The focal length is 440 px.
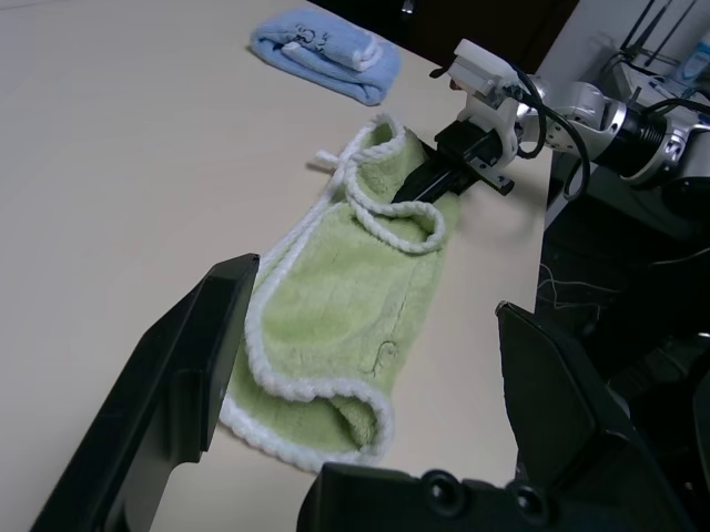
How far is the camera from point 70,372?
0.212 m

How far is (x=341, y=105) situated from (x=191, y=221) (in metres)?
0.257

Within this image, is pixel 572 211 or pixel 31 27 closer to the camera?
pixel 31 27

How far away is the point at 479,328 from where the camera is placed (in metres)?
0.315

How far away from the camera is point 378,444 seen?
20.8 cm

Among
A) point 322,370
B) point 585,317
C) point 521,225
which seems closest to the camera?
point 322,370

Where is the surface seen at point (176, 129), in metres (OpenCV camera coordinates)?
(-0.151, -0.118, 0.369)

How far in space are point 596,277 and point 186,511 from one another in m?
1.725

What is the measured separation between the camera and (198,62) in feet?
1.508

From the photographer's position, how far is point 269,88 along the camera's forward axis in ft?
1.539

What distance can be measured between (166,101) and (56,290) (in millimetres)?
224

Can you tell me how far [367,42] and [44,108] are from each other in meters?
0.344

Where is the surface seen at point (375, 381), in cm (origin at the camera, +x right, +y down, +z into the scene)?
(1.0, 5.7, 22.0)

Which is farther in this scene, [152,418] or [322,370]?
[322,370]

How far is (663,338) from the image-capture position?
0.945 m

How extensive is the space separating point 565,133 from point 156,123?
0.353 metres

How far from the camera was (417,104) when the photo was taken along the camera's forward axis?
1.813 ft

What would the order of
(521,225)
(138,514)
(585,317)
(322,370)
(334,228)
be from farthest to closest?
(585,317) > (521,225) > (334,228) > (322,370) > (138,514)

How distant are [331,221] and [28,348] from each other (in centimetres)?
18.7

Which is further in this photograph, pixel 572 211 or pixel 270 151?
pixel 572 211

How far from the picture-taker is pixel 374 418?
0.209m

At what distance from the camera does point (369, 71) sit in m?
0.507

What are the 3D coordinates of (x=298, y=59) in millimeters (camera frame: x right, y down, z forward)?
(-64, -238, 496)
